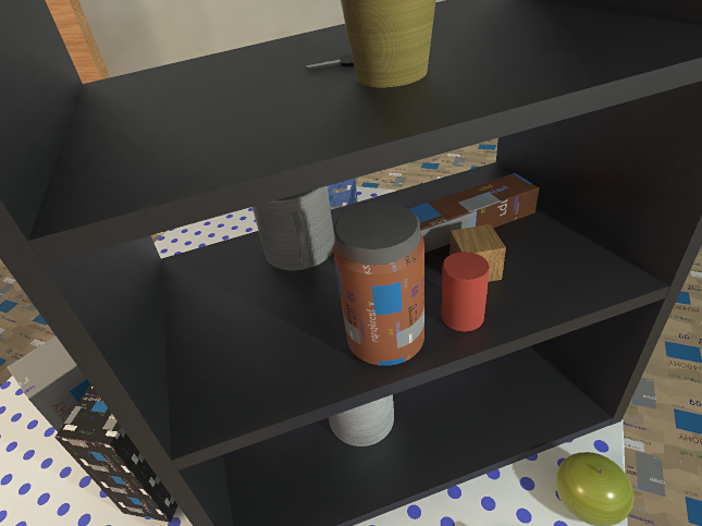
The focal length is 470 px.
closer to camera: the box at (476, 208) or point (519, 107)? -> point (519, 107)
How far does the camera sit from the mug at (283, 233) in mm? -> 516mm
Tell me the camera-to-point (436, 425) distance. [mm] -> 632mm
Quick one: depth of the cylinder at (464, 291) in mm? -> 423mm
